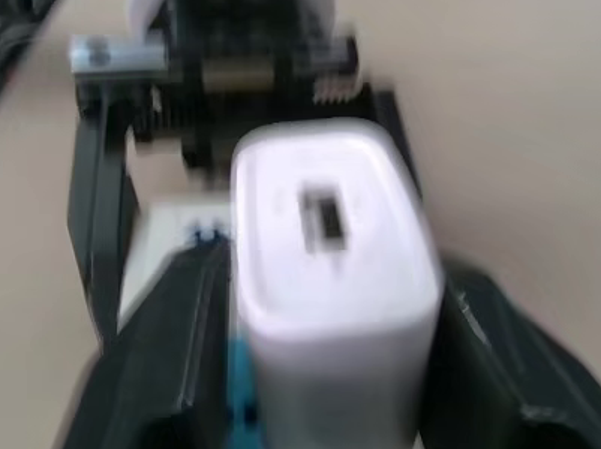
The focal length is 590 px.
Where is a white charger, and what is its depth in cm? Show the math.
Position in the image: (337, 276)
Opposite edges: (241, 325), (436, 320)
Size in the image = sqrt((436 - 241)^2 + (325 - 320)^2) = 195 px
Actual size: about 2.2 cm
Depth = focal length * actual size / size in the image = 590 * 2.2 / 195 = 6.7 cm
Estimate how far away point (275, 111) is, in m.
0.163
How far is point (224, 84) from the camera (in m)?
0.156
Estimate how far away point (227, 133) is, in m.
0.162
